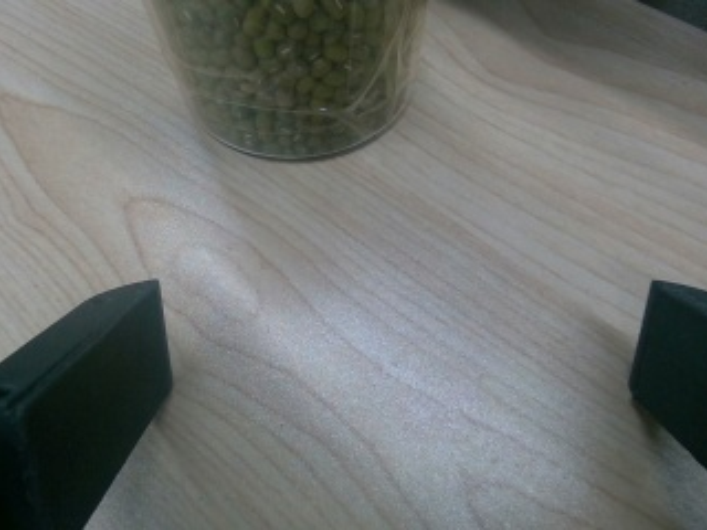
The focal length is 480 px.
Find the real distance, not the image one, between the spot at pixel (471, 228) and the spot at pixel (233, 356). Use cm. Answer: About 6.8 centimeters.
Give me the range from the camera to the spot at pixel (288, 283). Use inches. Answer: About 4.7 inches.
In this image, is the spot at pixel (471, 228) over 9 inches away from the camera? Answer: No.
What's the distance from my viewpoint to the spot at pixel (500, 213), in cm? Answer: About 12.8 centimeters.
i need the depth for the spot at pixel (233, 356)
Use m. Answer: About 0.111 meters.
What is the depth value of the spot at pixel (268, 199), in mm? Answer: About 131 millimeters.
